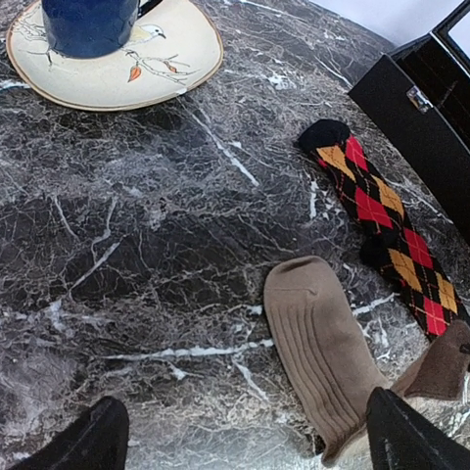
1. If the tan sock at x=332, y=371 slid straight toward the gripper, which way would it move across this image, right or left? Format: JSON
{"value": "left"}
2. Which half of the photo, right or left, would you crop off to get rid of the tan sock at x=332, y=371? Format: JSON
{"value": "right"}
